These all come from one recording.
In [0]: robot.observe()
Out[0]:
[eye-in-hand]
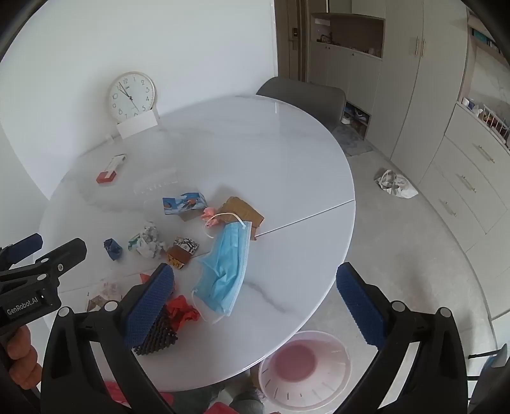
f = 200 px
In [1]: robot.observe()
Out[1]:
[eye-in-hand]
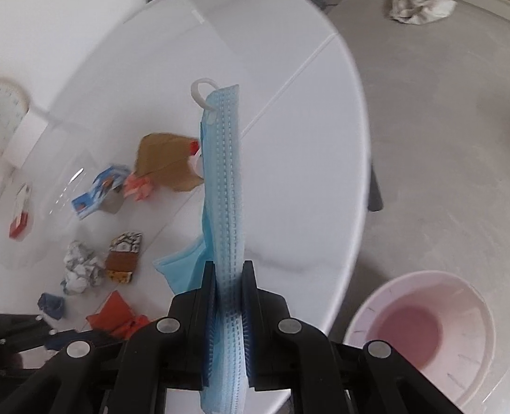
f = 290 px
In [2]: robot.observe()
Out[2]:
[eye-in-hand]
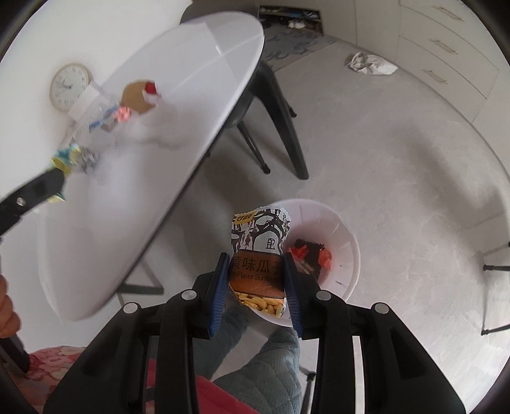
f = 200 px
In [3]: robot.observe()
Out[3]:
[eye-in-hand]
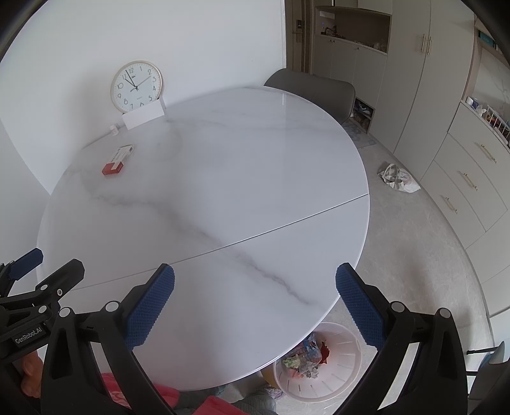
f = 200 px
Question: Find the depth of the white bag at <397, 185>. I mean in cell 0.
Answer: It's 132 centimetres away.

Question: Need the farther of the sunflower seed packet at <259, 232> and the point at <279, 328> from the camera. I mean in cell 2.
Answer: The point at <279, 328>, by depth.

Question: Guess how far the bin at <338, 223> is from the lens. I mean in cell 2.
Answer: Close to 37 centimetres.

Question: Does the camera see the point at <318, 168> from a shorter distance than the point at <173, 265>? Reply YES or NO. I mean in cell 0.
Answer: NO

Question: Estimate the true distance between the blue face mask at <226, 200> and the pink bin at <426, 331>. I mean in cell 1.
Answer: I'd say 60 centimetres.

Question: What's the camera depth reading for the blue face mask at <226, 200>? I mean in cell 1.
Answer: Approximately 11 centimetres.

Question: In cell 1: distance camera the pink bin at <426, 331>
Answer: It's about 49 centimetres away.

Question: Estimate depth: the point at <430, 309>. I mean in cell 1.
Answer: 51 centimetres, roughly.

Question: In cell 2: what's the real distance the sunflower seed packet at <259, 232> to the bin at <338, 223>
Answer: Close to 30 centimetres.

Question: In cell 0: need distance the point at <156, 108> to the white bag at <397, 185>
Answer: I get 178 centimetres.

